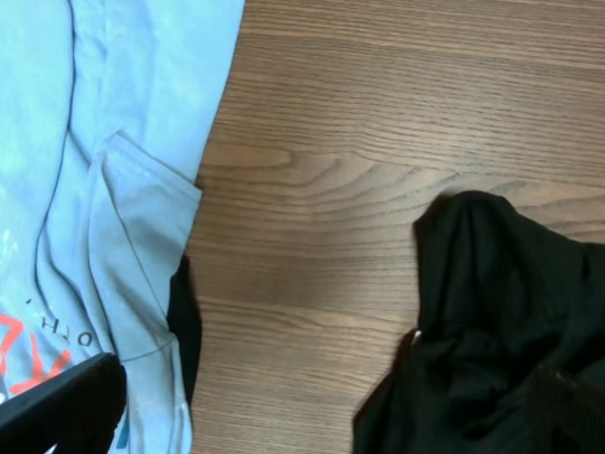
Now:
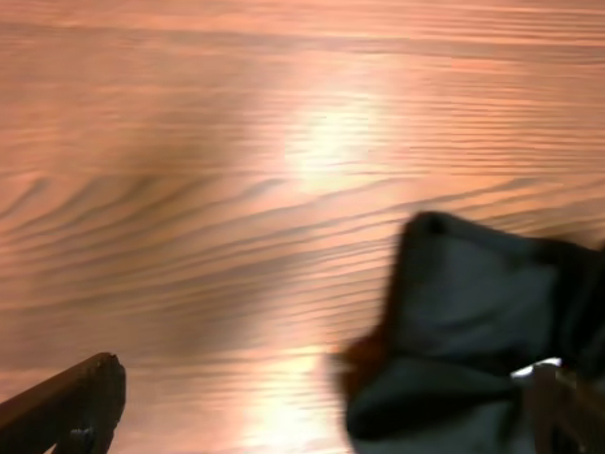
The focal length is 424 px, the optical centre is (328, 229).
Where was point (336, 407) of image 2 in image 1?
hidden
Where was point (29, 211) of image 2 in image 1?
[326, 183]
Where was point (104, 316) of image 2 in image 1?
[364, 275]
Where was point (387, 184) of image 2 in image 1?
out of view
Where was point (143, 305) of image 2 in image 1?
[395, 270]
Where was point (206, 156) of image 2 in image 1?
[466, 156]
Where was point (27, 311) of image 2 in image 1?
[308, 261]
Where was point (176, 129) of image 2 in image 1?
[446, 132]
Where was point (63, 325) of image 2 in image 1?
[331, 277]
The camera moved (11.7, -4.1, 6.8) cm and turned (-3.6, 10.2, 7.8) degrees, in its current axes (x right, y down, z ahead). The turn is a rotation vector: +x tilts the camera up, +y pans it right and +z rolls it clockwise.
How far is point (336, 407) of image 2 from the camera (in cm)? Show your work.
Match in image 1: hidden, so can't triangulate
Depth ≈ 31.1 cm
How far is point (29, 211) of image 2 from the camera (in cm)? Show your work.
Match in image 1: (326, 183)
Lens distortion: small
Without the rotation = (326, 183) rotated by (3.6, -10.2, -7.8) degrees = (241, 161)
Shift in x = 241 - 29 = 212 px
Pixels from centre = 241 - 328 = -87 px
Depth = (focal length · move right - pixels from centre · move ahead) / shift = (424 · 11.7 - (-87) · 6.8) / 212 = (4960.8 - (-591.6)) / 212 = 5552.4 / 212 = 26.2 cm
